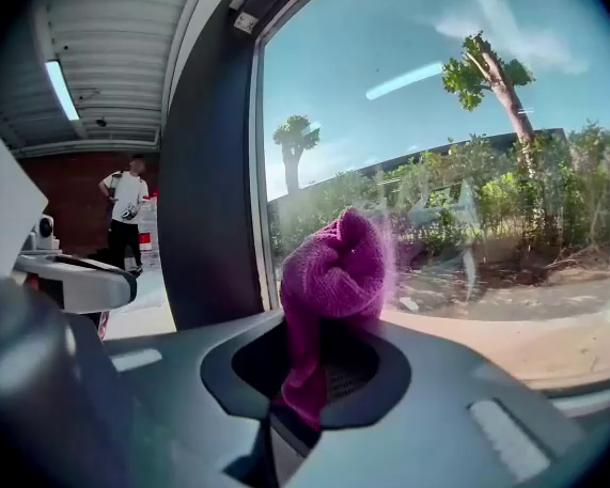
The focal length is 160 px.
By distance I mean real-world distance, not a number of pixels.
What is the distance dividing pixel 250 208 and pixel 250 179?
0.148ft

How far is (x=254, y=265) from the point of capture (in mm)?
247

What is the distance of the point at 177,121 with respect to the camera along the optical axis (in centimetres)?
17.0

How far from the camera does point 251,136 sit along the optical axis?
8.89 inches

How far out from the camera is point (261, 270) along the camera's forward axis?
0.815 feet

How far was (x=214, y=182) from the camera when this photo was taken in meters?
0.212

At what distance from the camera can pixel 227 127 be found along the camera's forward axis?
0.209m

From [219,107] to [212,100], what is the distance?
0.71 inches

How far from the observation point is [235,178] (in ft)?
0.739

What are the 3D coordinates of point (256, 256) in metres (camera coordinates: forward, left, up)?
(0.245, 0.074, -0.020)

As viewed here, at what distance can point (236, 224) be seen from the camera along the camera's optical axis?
0.764ft

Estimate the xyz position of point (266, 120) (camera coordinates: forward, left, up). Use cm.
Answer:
(23.2, 6.9, 21.2)

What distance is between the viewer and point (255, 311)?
0.253 metres

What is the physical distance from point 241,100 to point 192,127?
99mm

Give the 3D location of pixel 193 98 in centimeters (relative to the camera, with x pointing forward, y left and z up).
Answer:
(17.2, 18.2, 22.7)
